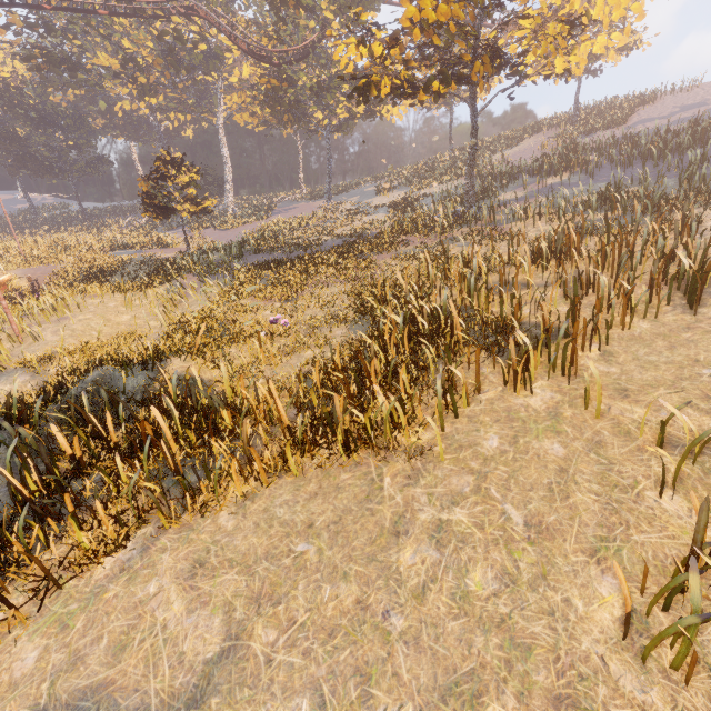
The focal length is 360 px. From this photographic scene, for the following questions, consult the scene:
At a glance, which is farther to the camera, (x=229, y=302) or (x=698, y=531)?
(x=229, y=302)

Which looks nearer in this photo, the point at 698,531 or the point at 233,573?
the point at 698,531

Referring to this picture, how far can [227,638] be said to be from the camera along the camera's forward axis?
400 cm

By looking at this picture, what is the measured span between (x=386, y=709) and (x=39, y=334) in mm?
18994

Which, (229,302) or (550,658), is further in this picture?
(229,302)

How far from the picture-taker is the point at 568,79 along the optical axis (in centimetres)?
1667

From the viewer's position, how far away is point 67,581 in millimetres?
4699

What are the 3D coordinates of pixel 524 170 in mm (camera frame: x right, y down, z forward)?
(12234, -13357, 25672)

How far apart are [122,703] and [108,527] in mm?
2265

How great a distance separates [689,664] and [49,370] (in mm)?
17054

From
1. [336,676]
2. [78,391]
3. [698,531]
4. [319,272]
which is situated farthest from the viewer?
[319,272]

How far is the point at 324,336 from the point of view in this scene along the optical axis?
11086 millimetres

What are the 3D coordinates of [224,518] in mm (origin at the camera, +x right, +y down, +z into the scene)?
(-2024, 2523, 5512)

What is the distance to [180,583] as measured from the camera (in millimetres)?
4648

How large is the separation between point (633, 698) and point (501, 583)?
1242 millimetres

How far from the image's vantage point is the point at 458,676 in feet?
10.9

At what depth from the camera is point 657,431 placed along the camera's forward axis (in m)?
5.23

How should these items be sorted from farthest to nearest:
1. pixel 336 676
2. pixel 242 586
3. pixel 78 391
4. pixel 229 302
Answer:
1. pixel 229 302
2. pixel 78 391
3. pixel 242 586
4. pixel 336 676

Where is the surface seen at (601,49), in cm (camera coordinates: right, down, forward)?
(1110, -1380, 1603)

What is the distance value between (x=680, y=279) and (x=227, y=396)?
1118 centimetres

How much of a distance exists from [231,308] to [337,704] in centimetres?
1337

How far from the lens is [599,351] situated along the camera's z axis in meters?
7.19

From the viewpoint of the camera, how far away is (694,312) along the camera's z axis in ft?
24.5
